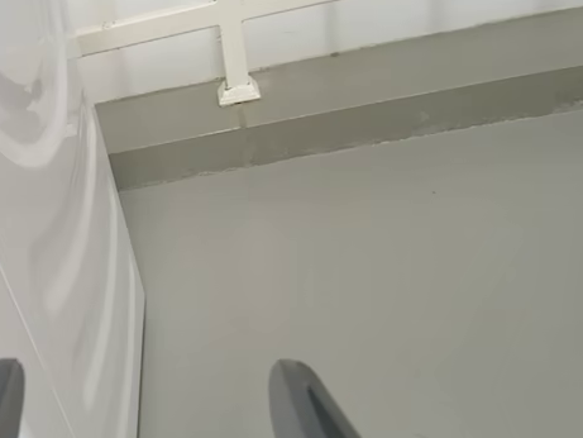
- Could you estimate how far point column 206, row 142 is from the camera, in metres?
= 0.963
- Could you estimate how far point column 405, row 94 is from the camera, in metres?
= 1.012
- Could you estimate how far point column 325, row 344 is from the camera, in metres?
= 0.679
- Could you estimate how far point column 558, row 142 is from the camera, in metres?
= 1.009
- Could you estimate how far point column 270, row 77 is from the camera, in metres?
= 1.083
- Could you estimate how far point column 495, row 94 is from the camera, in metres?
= 1.041
